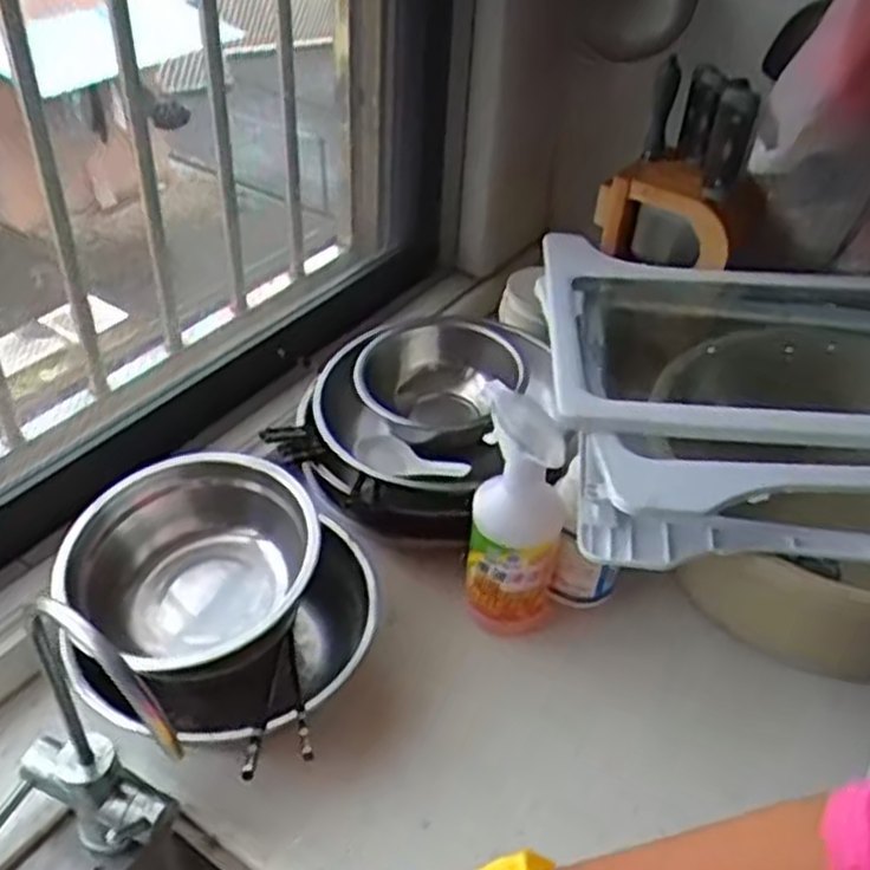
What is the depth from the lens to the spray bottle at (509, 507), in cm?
72.1
